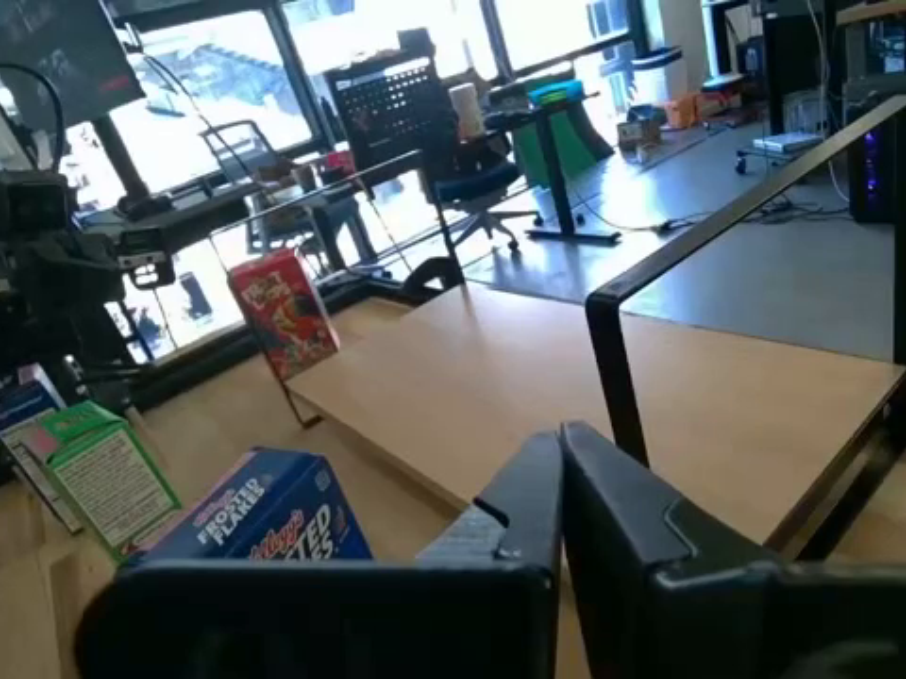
gripper to the box @ column 78, row 440: go left or go right? left
Along the approach axis only, how far from the fingertips to the box @ column 78, row 440? 18.9 centimetres
